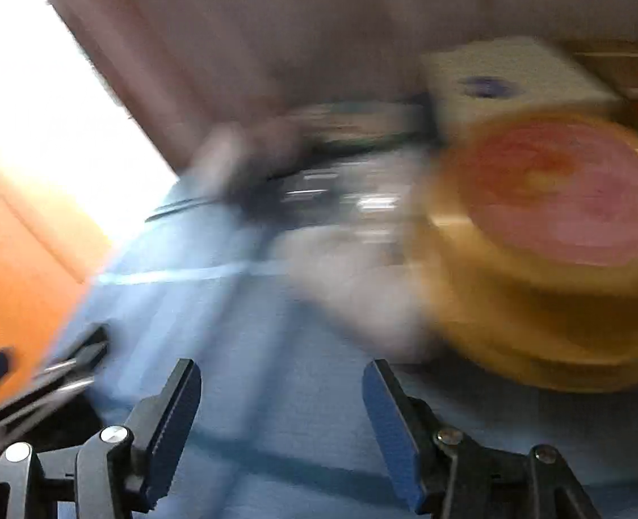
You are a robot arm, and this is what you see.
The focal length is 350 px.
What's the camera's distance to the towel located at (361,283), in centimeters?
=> 12
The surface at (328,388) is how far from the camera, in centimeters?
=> 13
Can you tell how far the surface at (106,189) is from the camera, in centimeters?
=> 95
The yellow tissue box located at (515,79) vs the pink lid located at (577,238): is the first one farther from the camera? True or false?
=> True
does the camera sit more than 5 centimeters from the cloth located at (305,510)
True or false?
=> True
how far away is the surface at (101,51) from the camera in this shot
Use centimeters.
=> 34
